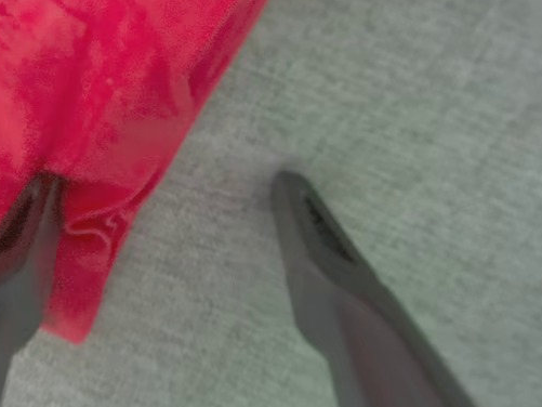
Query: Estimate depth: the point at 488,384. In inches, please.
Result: Estimated at 4.6 inches.
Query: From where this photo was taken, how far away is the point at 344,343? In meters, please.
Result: I'd say 0.080 meters.
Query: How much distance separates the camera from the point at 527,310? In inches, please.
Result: Its depth is about 4.4 inches.
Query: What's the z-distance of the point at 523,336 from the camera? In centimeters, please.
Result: 11.3 centimeters or so.
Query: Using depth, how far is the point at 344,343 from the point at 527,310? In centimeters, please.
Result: Close to 4.8 centimeters.
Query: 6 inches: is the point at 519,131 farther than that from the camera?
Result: No.
